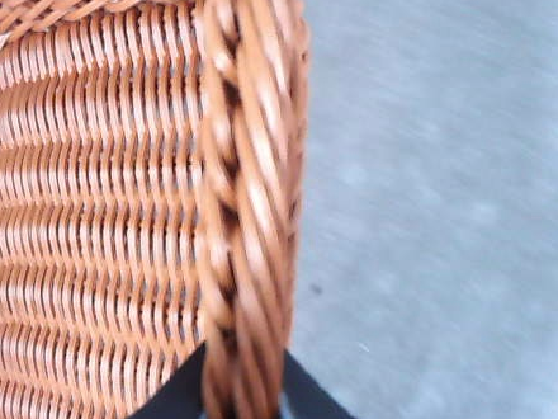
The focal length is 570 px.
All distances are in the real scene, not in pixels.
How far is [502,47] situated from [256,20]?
0.700 ft

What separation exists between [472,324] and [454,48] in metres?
0.130

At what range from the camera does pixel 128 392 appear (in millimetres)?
204

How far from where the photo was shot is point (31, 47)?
24.8cm

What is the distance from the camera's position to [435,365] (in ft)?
0.859

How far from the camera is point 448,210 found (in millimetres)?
272

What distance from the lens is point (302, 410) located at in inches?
3.65

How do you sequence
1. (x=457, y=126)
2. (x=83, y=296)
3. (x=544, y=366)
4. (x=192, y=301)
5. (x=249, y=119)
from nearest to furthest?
1. (x=249, y=119)
2. (x=192, y=301)
3. (x=83, y=296)
4. (x=544, y=366)
5. (x=457, y=126)

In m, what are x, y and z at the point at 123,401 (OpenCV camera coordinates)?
(-0.057, 0.071, 0.205)

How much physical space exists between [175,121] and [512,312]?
0.169 metres

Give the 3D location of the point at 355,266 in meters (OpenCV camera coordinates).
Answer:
(0.037, 0.027, 0.276)

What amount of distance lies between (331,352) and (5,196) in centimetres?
16.6

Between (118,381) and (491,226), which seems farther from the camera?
(491,226)

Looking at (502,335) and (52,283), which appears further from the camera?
(502,335)

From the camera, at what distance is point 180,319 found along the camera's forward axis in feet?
0.645

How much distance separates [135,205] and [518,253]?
17.0cm

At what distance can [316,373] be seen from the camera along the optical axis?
27.2 cm

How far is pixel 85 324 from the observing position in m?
0.219

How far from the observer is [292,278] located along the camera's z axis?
0.106m

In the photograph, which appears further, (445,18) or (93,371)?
(445,18)

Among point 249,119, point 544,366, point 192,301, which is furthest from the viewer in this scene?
point 544,366

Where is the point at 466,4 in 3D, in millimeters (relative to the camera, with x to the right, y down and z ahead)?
(89, -98, 286)

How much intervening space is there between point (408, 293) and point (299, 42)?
0.182 metres
